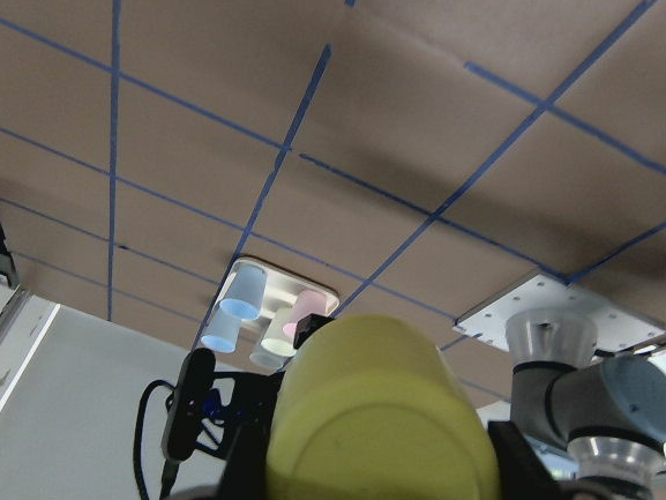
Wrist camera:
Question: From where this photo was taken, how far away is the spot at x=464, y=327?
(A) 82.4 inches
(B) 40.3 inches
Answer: B

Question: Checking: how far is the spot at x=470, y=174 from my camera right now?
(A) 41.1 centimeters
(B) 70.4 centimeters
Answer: B

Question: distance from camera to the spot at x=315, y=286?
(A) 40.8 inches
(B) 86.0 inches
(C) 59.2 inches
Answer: A

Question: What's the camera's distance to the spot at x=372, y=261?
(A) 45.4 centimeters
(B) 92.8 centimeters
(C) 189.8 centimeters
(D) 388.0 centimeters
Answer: B

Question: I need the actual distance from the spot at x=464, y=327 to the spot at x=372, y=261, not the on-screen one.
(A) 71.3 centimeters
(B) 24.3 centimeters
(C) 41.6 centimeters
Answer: B

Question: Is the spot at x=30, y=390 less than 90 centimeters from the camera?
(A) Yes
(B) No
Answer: B

